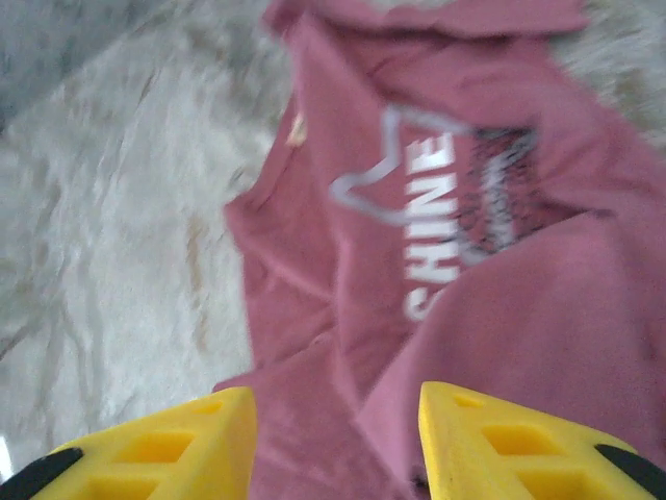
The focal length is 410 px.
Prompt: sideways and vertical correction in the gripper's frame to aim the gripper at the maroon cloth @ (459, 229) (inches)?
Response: 3.4 inches to the right / 1.3 inches down

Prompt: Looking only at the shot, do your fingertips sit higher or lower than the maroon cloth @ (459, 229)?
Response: lower

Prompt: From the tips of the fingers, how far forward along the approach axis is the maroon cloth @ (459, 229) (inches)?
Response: about 7.4 inches

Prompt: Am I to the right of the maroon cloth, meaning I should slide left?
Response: no

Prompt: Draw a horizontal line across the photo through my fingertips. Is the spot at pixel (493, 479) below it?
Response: yes

